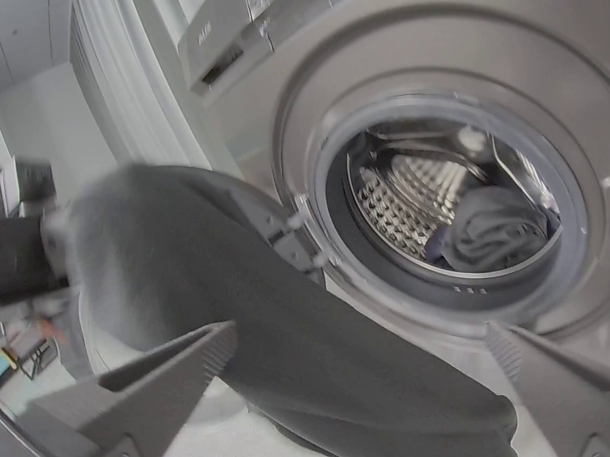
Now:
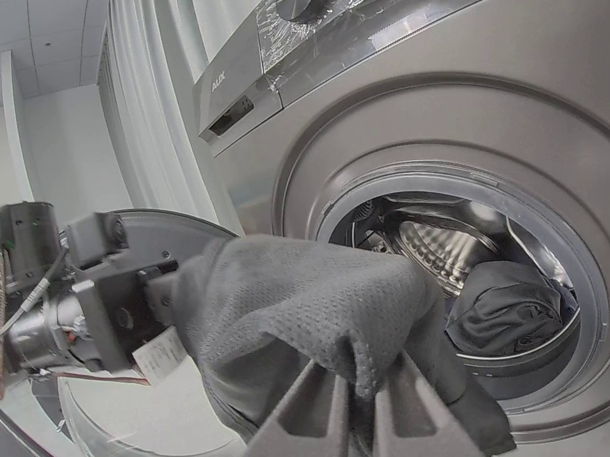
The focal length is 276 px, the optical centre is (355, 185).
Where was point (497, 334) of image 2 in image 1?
[488, 252]
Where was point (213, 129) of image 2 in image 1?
[204, 80]
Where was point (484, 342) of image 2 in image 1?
[476, 260]
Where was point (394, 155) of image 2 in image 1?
[383, 85]
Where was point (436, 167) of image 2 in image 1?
[423, 93]
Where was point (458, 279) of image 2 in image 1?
[450, 209]
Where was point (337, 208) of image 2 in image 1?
[331, 141]
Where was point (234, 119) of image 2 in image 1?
[223, 67]
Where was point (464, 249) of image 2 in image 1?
[455, 181]
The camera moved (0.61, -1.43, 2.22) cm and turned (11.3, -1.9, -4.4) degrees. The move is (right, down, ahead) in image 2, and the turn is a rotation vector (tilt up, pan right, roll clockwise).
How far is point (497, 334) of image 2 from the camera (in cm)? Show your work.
Match in image 1: (488, 252)
Lens distortion: too large to triangulate
Depth by eye ~ 33.2 cm
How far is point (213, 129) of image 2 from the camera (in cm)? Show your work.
Match in image 1: (204, 80)
Lens distortion: too large to triangulate
Depth by eye ~ 37.7 cm
